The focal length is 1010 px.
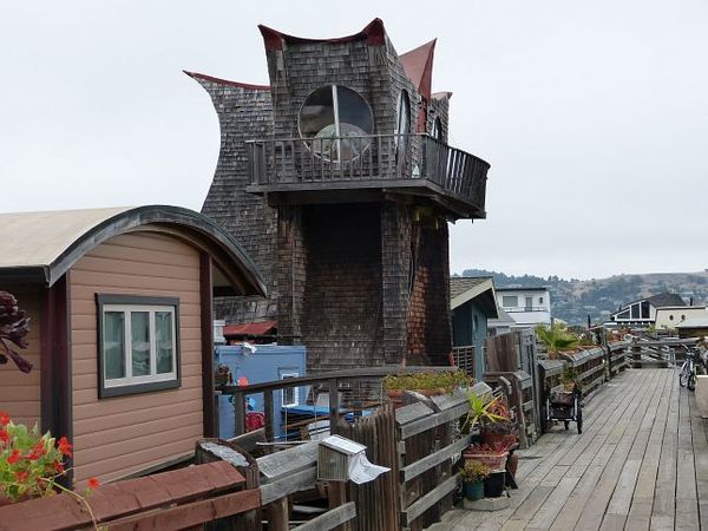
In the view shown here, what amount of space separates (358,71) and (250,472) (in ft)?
66.0

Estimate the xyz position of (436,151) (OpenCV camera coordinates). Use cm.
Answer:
(200, -278, 2459)

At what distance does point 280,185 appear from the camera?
23.4m

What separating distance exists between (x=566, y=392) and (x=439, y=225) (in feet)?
42.5

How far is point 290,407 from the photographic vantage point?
1484 cm

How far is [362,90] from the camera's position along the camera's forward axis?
78.8 feet

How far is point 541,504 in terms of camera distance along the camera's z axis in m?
8.93

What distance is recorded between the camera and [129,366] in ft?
27.5

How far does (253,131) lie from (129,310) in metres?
20.0

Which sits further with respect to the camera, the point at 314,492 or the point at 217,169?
the point at 217,169

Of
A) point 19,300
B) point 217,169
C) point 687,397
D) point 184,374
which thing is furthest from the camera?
point 217,169

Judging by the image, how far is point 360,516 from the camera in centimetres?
634

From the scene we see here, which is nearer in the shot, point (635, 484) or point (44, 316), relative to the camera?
point (44, 316)

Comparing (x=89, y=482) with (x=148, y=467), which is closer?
(x=89, y=482)

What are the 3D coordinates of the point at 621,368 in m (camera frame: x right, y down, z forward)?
(8.23, 3.18, 31.02)

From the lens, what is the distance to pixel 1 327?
4.05 meters

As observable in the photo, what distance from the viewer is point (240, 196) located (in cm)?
2783

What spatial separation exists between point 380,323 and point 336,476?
18809 millimetres

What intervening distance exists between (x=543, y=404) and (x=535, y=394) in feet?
2.26

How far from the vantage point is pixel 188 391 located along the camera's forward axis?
31.1 feet

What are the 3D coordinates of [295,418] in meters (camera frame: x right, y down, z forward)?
(-0.86, 2.26, 14.87)

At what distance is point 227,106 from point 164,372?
795 inches

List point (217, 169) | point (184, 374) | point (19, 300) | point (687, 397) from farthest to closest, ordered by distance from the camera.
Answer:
1. point (217, 169)
2. point (687, 397)
3. point (184, 374)
4. point (19, 300)
